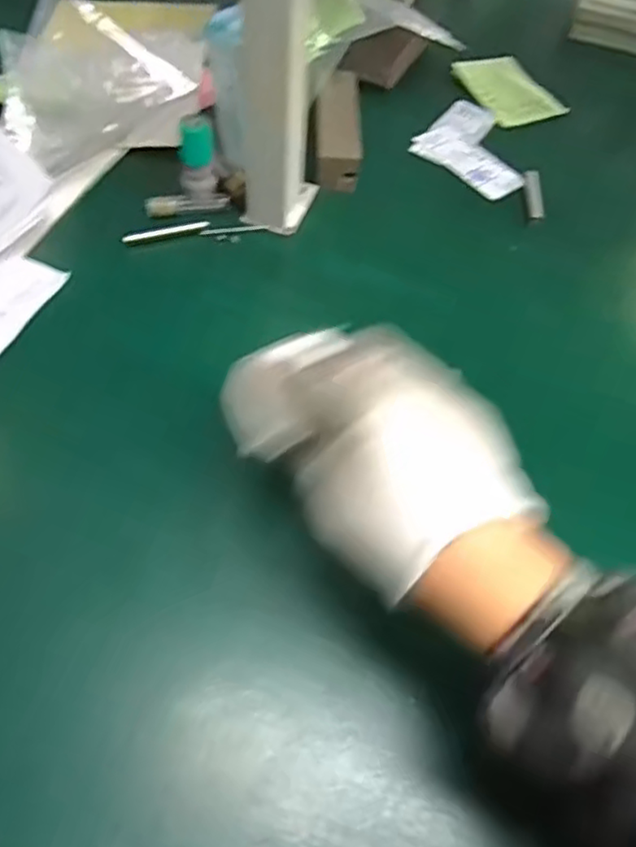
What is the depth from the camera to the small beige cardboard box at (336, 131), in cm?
51.4
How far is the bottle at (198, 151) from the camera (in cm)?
45.8
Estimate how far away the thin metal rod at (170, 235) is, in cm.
45.6
